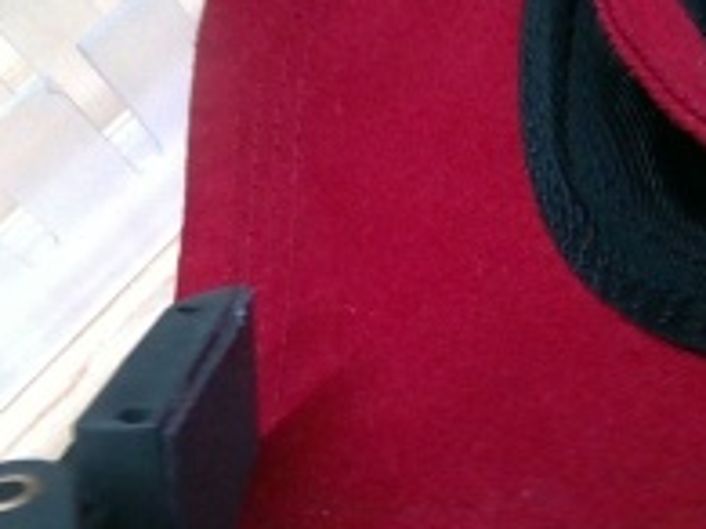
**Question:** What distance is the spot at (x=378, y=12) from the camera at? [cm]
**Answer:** ~17.8 cm

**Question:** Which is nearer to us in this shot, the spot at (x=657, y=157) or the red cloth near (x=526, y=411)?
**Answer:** The red cloth near (x=526, y=411)

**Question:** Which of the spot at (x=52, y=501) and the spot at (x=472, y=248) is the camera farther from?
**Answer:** The spot at (x=472, y=248)

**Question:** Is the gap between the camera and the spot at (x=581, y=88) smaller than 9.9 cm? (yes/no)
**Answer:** No

